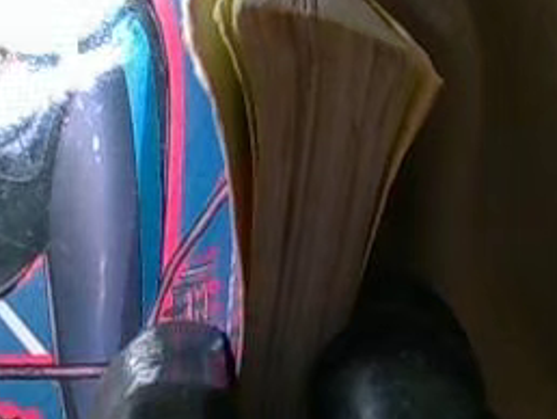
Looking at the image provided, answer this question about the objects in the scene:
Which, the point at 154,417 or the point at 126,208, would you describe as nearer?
the point at 154,417

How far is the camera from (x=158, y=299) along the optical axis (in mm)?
107

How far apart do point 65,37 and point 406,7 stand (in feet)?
0.170

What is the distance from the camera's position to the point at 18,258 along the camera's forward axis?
0.419 feet

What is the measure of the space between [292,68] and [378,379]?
31mm

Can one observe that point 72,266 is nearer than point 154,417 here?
No

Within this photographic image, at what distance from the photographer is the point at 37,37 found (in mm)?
131

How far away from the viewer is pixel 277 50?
0.270 ft

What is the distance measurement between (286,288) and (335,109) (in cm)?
1.8

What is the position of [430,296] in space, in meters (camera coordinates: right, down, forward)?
(0.015, 0.009, 0.088)

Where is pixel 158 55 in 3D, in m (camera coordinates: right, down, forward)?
(-0.016, -0.020, 0.114)

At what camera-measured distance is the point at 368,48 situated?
89 millimetres

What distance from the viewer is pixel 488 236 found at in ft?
0.334

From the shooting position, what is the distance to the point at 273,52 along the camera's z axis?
0.082m

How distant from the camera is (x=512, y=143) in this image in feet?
0.326

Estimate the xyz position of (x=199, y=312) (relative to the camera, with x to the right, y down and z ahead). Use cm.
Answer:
(-0.9, 1.2, 9.8)

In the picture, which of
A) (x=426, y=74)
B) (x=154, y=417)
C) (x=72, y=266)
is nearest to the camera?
(x=154, y=417)

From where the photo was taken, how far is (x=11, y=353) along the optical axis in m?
0.127

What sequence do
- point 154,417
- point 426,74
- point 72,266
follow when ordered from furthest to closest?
point 72,266, point 426,74, point 154,417

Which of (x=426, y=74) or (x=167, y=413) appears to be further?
(x=426, y=74)
